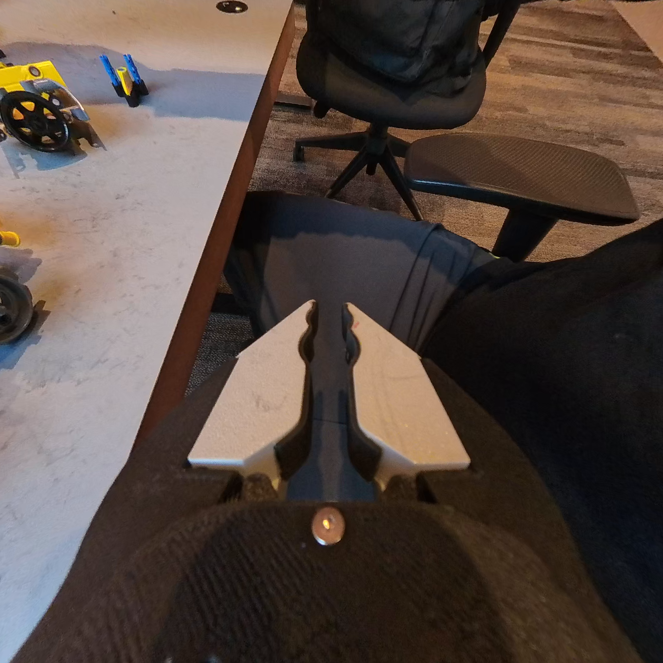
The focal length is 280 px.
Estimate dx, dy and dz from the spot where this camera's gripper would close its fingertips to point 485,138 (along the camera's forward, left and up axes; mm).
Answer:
(151, -168, 195)

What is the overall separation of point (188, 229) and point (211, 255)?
0.066 ft

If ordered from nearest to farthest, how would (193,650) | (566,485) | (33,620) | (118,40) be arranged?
(193,650)
(33,620)
(566,485)
(118,40)

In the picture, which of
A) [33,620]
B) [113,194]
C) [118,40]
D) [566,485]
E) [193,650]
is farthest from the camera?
[118,40]

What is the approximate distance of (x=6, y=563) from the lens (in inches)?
3.89

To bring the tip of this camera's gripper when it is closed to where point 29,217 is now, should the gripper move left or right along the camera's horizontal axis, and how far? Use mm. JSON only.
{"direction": "left", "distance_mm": 180}

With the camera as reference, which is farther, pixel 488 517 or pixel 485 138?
pixel 485 138

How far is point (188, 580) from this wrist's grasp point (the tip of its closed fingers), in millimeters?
123

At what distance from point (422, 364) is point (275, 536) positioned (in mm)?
65

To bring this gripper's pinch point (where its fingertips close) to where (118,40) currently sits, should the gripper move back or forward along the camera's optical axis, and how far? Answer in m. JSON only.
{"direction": "forward", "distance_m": 0.112}

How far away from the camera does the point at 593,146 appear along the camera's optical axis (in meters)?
1.481

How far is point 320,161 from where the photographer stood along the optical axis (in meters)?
1.241

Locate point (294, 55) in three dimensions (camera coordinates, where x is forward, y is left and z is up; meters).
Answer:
(1.585, 0.212, 1.575)

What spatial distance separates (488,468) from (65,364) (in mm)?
175

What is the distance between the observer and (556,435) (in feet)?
0.443

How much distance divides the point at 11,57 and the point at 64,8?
0.105 meters

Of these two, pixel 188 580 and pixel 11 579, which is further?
pixel 11 579

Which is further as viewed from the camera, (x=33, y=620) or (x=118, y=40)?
(x=118, y=40)

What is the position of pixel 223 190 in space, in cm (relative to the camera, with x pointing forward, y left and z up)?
(18.9, 7.3, 9.6)

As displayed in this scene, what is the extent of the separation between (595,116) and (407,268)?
2.312 m

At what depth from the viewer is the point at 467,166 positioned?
28.5 cm

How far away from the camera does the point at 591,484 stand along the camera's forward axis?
0.392 ft

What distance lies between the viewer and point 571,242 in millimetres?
1155

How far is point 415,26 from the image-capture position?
0.605 meters

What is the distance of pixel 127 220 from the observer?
0.171 metres

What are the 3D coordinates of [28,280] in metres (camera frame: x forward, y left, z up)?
(0.148, 0.161, 0.027)

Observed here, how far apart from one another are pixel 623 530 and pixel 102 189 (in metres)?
0.321
